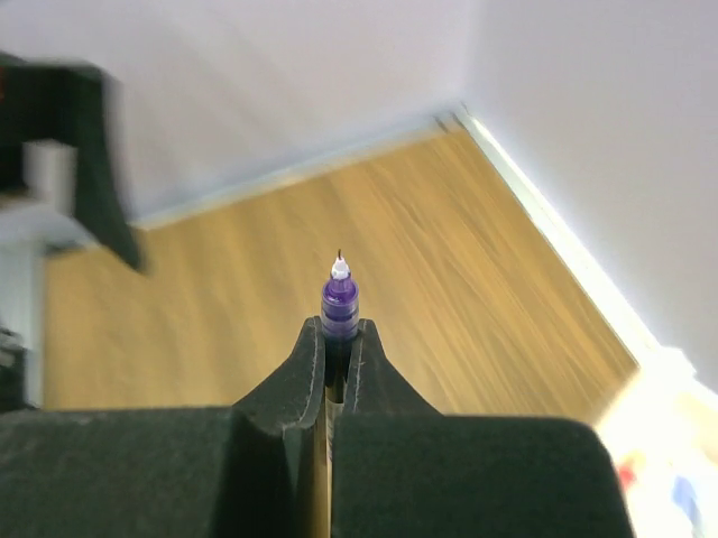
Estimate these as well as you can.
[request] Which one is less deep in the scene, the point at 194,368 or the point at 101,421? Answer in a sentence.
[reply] Of the point at 194,368 and the point at 101,421, the camera is closer to the point at 101,421.
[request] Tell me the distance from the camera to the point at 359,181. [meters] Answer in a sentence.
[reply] From the viewpoint of this photo, the point at 359,181 is 0.700 m away.
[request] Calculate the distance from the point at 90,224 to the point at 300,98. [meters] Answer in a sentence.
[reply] Measured in 3D, the distance from the point at 90,224 to the point at 300,98 is 0.452 m.
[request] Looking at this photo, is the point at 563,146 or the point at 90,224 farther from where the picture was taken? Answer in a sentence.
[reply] Of the point at 563,146 and the point at 90,224, the camera is farther from the point at 563,146.
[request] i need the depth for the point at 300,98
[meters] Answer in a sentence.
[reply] The distance from the camera to the point at 300,98 is 0.666 m.
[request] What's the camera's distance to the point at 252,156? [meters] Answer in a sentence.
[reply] From the lens, the point at 252,156 is about 0.722 m away.
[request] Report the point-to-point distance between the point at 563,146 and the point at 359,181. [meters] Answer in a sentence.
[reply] In the real scene, the point at 563,146 and the point at 359,181 are separated by 0.298 m, point to point.
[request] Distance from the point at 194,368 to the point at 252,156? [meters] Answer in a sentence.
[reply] Between the point at 252,156 and the point at 194,368, the distance is 0.353 m.
